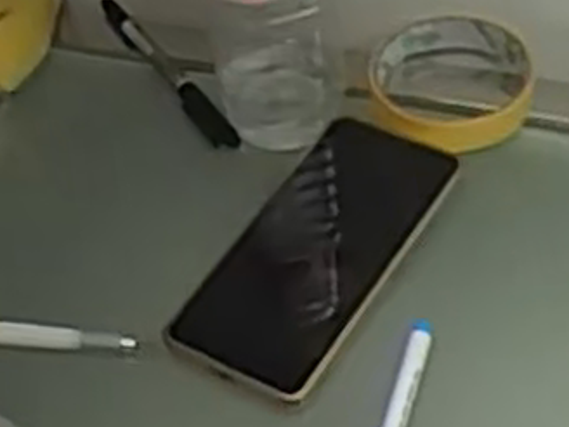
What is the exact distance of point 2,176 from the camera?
2.250ft

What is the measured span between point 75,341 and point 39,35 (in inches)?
7.44

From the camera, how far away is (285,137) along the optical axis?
66.7cm

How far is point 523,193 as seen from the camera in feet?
2.208

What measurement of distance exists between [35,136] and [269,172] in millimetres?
131

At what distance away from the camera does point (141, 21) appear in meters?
0.755

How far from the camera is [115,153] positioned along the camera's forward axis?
2.243 ft

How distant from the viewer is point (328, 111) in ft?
2.253

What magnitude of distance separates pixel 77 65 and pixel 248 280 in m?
0.154

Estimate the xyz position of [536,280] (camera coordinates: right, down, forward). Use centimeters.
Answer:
(13.0, 3.4, 68.5)

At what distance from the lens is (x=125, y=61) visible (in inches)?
28.57

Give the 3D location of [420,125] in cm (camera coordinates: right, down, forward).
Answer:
(6.7, -4.3, 65.9)

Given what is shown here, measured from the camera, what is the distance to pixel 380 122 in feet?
2.193

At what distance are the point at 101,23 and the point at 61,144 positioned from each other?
4.18 inches

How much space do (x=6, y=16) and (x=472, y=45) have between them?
0.245m

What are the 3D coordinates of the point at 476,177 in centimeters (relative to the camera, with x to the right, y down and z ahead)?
(9.6, -1.8, 66.5)

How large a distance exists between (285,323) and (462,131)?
0.575ft

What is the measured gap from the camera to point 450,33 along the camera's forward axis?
0.713 metres
